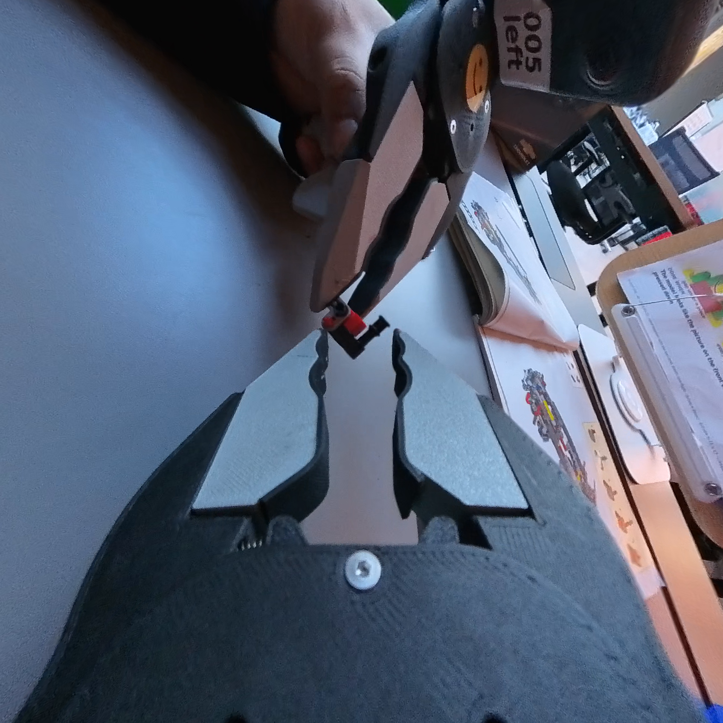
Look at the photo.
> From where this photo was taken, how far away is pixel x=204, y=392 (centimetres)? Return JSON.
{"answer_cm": 14.0}
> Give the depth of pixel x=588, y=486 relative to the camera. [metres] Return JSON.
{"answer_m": 0.302}
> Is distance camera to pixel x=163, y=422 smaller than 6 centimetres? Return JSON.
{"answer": false}
